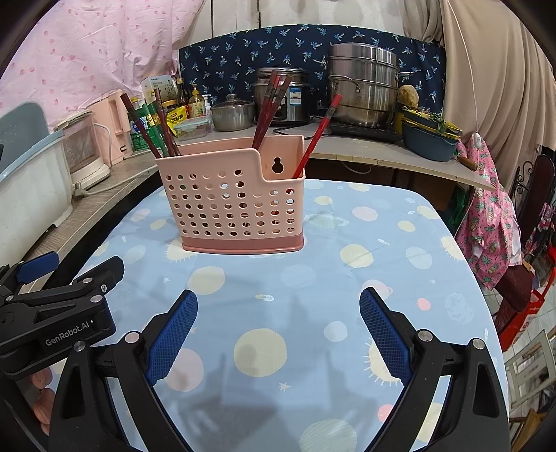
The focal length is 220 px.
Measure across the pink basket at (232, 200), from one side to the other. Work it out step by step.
True size: about 15.9 cm
Edges: (229, 139), (235, 254)
Size in the image = sqrt((235 - 229)^2 + (254 - 139)^2) = 115 px
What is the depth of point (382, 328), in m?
0.08
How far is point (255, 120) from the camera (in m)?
0.84
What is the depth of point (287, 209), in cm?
26.4
